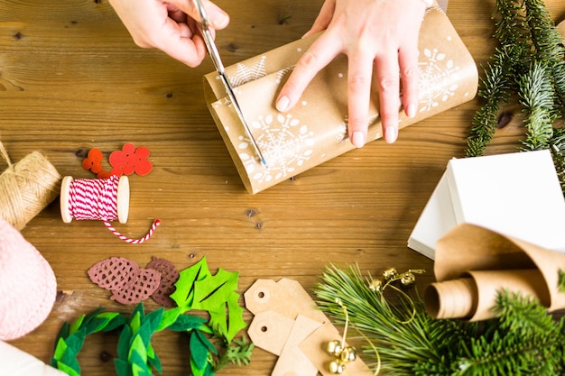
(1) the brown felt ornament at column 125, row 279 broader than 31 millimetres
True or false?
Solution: True
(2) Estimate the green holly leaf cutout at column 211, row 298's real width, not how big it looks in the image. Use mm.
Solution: 68
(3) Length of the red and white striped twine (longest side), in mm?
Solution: 105
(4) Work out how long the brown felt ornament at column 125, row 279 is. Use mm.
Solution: 77
